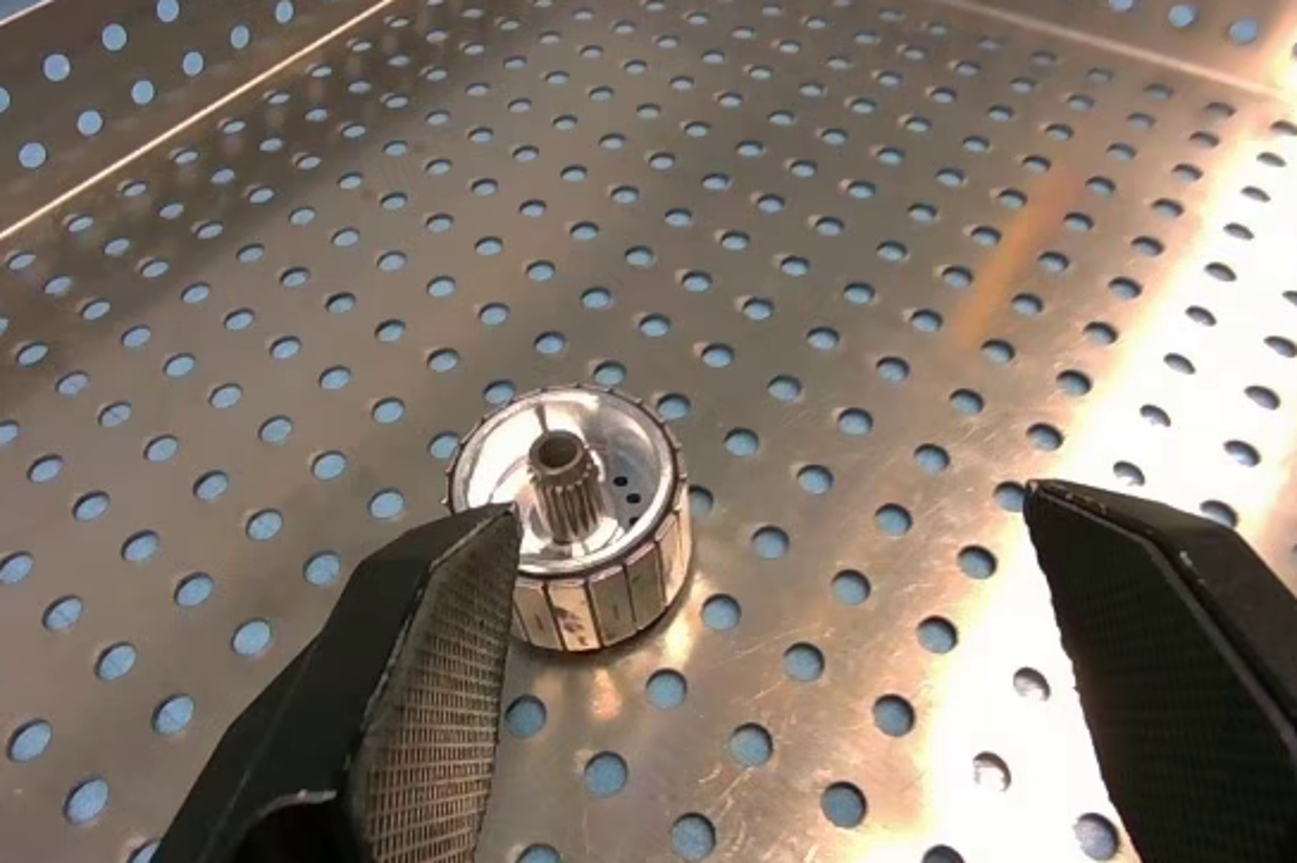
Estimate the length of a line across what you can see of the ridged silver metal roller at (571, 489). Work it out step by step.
Actual span ≈ 4.4 cm
Edge pixels: (522, 395), (643, 628)
Span in pixels = √((643 - 522)² + (628 - 395)²) = 263 px
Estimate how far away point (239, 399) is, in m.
0.197
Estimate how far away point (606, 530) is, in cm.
14.5
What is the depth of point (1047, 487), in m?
0.105
